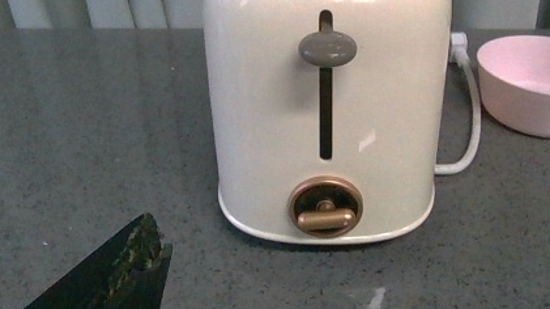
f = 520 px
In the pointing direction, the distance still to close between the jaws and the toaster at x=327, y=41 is 12.4 centimeters.
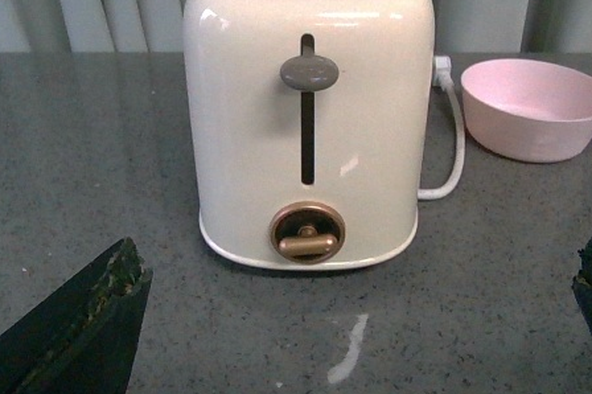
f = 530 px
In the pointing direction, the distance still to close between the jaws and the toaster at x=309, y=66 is 12.3 centimeters.
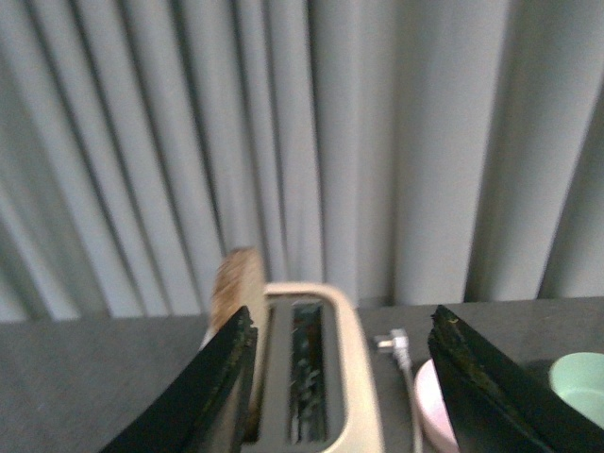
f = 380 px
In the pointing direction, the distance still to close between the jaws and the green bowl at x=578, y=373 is 19.6 centimeters.
